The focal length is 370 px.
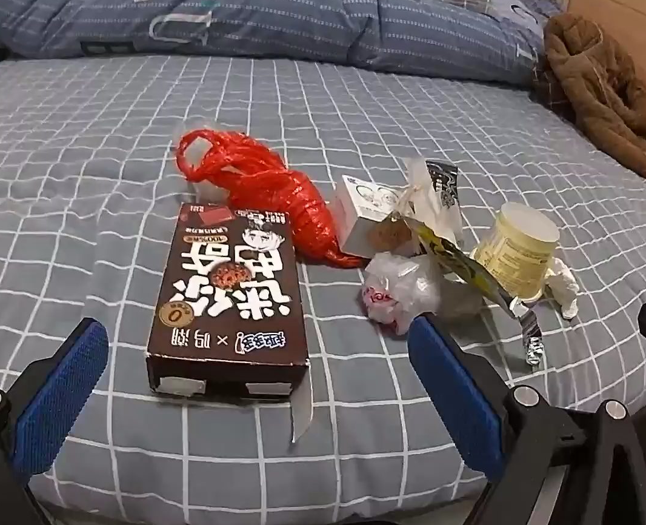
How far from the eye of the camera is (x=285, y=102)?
0.601 m

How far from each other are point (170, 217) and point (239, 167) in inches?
3.32

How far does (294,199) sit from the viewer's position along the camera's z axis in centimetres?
31.8

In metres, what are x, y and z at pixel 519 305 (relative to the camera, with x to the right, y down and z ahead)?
(0.145, 0.034, 0.245)

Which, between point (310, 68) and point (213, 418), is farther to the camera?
point (310, 68)

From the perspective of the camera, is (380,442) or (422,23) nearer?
(380,442)

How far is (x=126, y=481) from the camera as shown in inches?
7.35

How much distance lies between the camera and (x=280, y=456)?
21.3cm

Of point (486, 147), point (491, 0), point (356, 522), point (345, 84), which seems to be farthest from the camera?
point (491, 0)

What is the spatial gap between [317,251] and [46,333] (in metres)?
0.235

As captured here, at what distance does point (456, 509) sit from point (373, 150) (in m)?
0.442

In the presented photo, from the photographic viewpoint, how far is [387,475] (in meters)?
0.223

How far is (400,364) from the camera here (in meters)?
0.264

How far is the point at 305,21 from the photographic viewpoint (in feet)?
2.328

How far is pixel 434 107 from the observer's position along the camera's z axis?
71.5 centimetres

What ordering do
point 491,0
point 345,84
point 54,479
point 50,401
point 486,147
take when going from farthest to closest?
1. point 491,0
2. point 345,84
3. point 486,147
4. point 54,479
5. point 50,401

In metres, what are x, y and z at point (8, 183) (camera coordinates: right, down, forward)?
(-0.376, -0.086, 0.324)

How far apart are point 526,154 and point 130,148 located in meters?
0.652

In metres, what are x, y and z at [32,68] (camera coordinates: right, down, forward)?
(-0.723, -0.486, 0.634)

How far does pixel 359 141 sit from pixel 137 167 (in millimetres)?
305

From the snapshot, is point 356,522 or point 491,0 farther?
point 491,0

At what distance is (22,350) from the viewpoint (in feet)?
0.677

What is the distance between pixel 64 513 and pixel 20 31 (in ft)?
3.540
